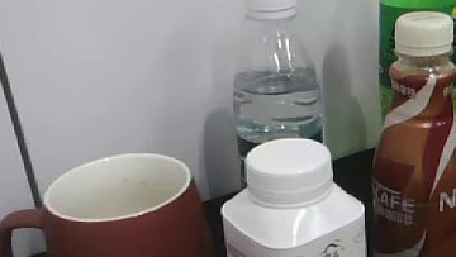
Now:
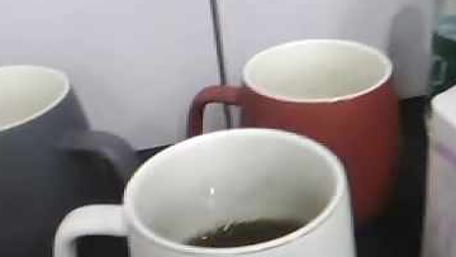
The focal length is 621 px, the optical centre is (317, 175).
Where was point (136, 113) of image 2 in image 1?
out of view
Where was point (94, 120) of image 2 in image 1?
out of view
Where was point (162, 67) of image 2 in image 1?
out of view
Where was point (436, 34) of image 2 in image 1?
[239, 137]
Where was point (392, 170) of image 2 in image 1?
out of view
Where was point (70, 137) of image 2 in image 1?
out of view
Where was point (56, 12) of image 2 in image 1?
out of view
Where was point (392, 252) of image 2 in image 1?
out of view
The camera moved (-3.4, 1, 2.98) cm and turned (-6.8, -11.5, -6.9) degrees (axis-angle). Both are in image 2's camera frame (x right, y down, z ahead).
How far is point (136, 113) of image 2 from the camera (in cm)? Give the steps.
Match in image 1: out of view, so can't triangulate
Estimated depth ≈ 39.3 cm
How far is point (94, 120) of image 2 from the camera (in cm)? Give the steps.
Match in image 1: out of view, so can't triangulate
Estimated depth ≈ 38.8 cm
